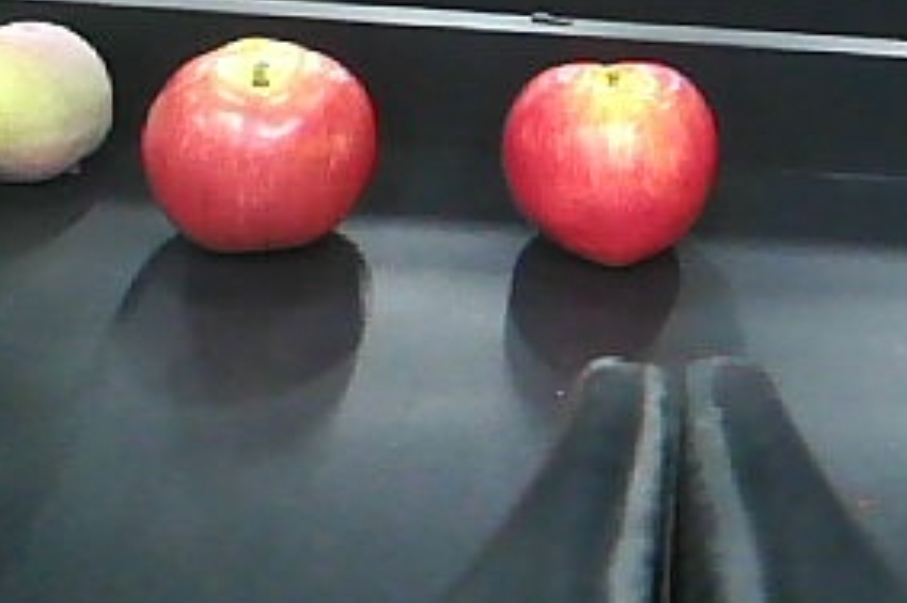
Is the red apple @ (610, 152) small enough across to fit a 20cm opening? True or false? true
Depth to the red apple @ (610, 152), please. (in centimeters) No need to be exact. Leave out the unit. 70
